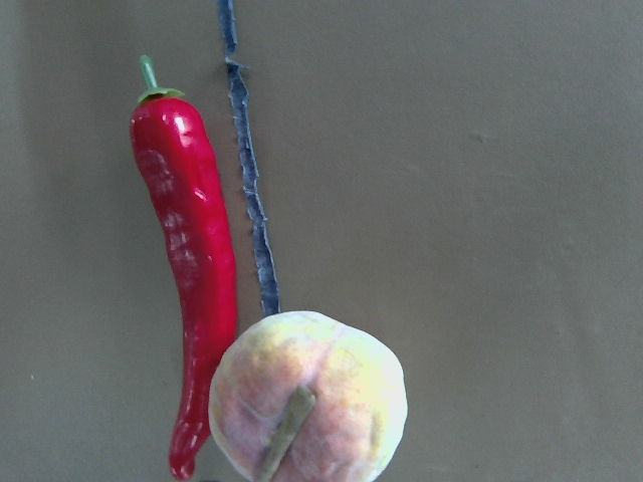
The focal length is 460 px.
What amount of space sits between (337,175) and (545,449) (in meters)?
0.158

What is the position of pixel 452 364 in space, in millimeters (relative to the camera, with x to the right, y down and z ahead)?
(61, 58, 218)

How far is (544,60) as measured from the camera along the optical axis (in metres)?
0.197

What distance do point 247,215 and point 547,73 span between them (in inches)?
5.89

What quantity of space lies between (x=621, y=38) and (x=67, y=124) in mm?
270

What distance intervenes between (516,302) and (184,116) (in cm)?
17.0

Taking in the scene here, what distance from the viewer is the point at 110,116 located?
24.6cm

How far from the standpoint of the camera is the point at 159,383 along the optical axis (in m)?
0.255

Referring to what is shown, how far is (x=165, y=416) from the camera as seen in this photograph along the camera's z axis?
25.6 cm

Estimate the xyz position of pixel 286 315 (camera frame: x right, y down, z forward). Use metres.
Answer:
(-0.015, 0.032, 0.193)

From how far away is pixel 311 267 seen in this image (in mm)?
229

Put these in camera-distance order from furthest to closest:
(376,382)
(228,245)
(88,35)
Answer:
1. (88,35)
2. (228,245)
3. (376,382)

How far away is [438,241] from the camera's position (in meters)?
0.214

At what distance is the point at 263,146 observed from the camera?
0.749 ft

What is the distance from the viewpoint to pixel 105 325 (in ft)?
0.851

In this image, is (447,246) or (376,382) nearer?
(376,382)

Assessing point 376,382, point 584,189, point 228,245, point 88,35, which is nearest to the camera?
point 376,382

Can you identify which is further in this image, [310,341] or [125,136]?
[125,136]

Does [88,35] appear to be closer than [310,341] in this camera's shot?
No

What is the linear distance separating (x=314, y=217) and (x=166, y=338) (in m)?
0.106

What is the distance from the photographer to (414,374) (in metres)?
0.222

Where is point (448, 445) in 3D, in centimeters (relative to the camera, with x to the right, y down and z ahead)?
(6.0, 9.8, 22.1)
